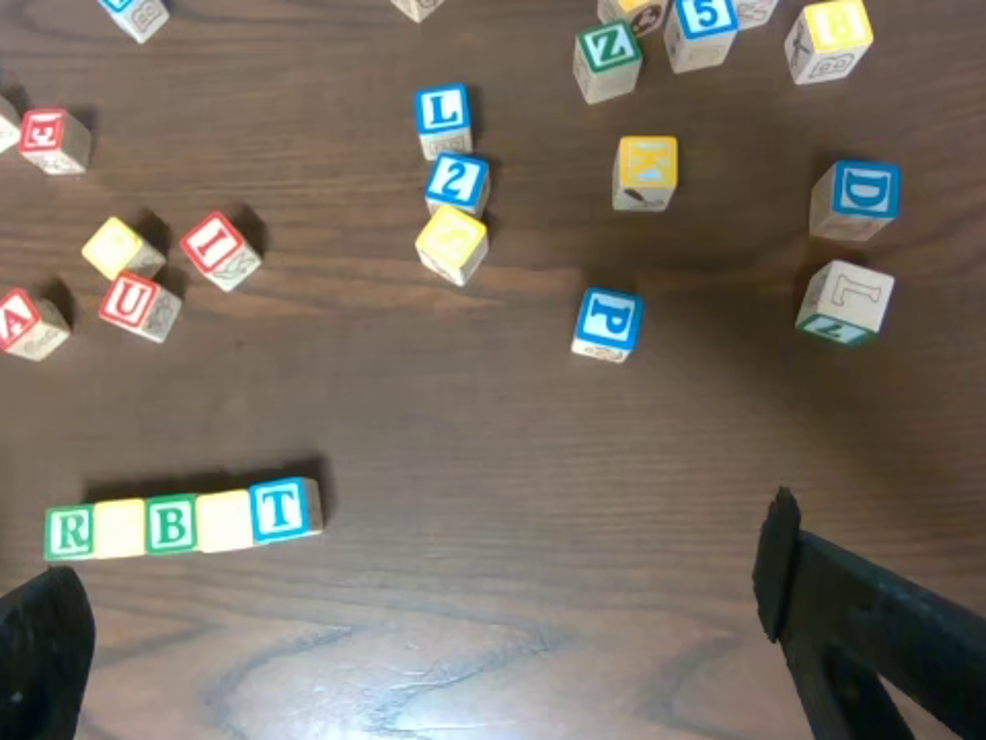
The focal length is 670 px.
remaining TCP advance to the yellow cube at column 450, row 243	293mm
the blue-framed cube at column 607, row 336 lateral offset from the fingertips	Right by 99mm
the yellow cube at column 450, row 243 L/R of the fingertips	Right
the blue-framed cube at column 607, row 336 camera depth	344mm
fingertips to the yellow block at column 222, row 506	282mm
